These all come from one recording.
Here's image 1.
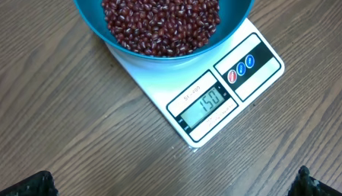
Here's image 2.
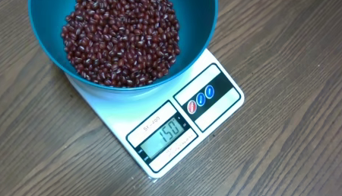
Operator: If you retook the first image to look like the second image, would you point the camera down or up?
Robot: Up.
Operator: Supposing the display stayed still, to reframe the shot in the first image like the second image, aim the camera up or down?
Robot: Up.
